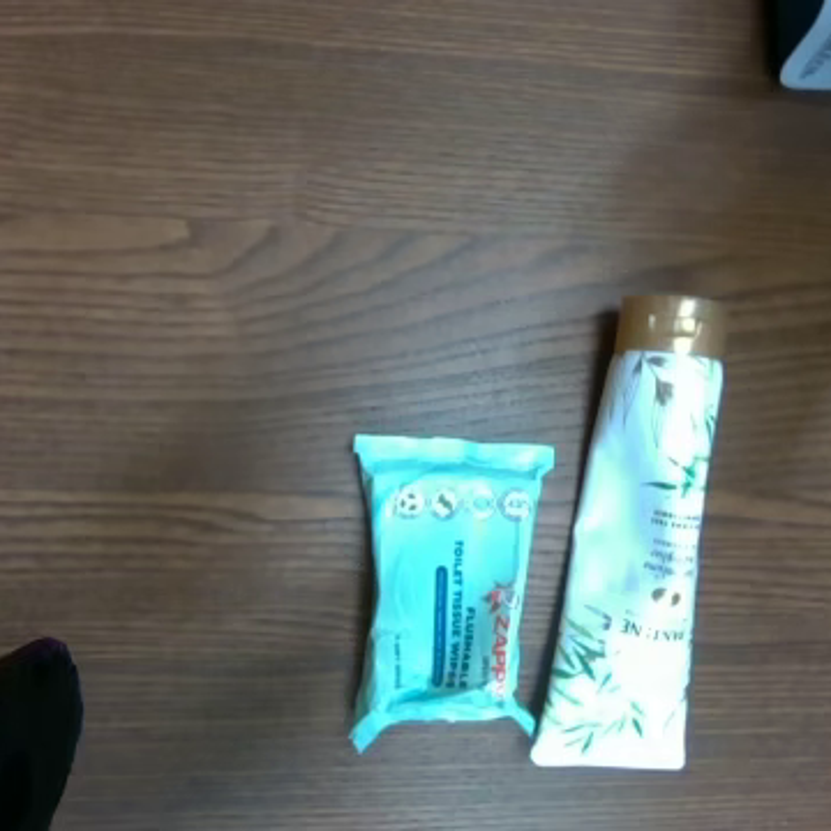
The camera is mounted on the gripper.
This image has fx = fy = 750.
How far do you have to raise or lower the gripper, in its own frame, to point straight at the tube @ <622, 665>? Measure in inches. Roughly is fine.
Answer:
down 6 in
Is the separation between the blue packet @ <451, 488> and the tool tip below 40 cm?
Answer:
yes
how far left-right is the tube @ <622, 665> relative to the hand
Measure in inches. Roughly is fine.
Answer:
right 3 in
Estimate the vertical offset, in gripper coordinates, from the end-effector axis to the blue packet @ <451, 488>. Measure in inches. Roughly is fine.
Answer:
down 4 in
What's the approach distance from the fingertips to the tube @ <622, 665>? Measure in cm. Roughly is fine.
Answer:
17 cm
